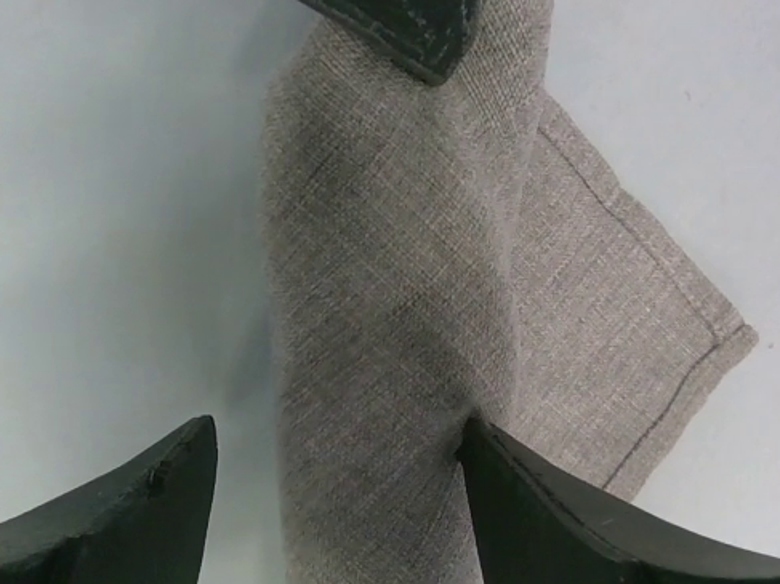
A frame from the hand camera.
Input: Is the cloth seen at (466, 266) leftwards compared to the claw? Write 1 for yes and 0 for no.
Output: 0
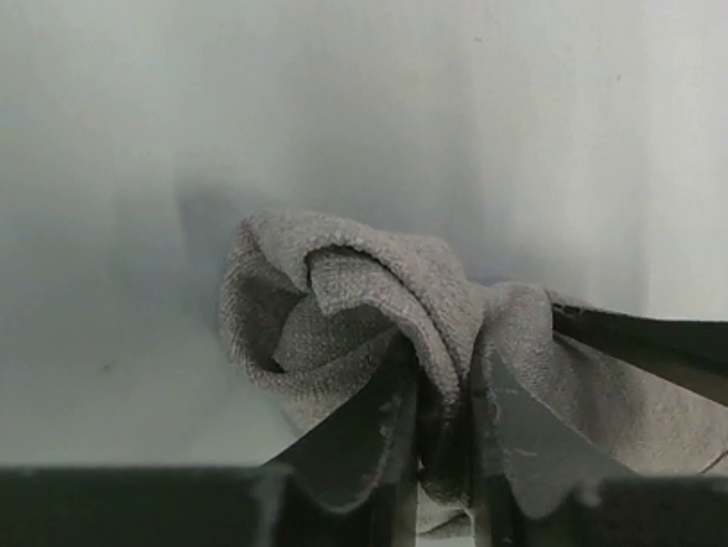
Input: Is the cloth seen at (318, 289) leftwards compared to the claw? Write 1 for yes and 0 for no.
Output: 1
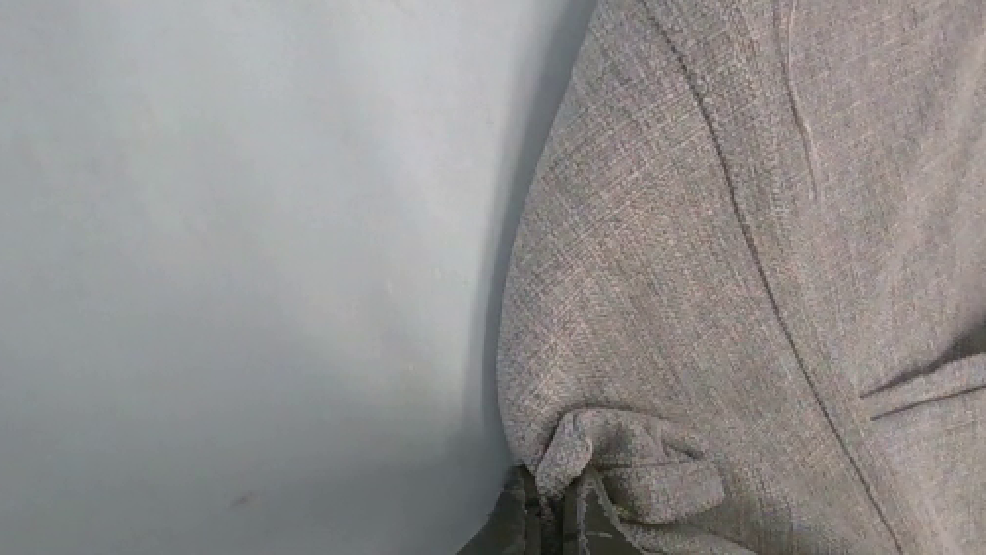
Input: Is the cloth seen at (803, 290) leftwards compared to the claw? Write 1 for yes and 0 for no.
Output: 0
